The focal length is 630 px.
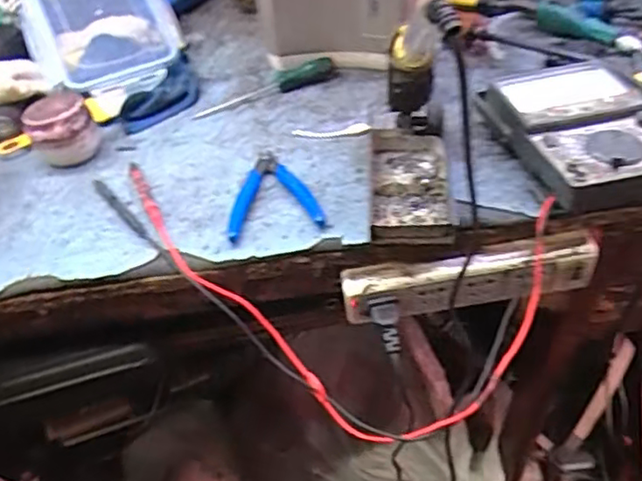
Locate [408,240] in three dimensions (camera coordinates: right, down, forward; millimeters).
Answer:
(69, 0, 502)

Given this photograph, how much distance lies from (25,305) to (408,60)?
13.97 inches

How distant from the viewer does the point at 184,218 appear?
0.543m

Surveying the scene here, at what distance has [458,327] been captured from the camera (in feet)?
3.338

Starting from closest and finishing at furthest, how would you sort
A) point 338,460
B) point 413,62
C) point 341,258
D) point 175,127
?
point 413,62
point 341,258
point 175,127
point 338,460

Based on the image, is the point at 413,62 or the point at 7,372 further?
the point at 7,372

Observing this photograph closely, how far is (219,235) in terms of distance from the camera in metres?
0.528

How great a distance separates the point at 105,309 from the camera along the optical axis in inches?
21.34

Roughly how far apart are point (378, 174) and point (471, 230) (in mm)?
99

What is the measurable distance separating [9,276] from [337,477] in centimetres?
65.4

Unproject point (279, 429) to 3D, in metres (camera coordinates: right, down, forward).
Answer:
(-0.068, 0.310, 1.034)

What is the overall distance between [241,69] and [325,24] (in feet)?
0.354

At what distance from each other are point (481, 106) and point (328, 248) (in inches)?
8.57

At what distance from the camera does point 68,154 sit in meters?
0.608

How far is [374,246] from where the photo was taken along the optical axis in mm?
513

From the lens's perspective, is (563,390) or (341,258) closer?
(341,258)

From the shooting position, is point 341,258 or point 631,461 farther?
point 631,461

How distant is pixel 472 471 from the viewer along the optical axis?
38.58 inches

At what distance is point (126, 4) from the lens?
73.0 centimetres

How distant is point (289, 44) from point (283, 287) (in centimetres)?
35.4

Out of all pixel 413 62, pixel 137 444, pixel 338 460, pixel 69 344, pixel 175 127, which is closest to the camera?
pixel 413 62

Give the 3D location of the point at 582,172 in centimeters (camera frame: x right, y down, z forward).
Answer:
(20.1, -5.2, 48.4)

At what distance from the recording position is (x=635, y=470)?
1.067m
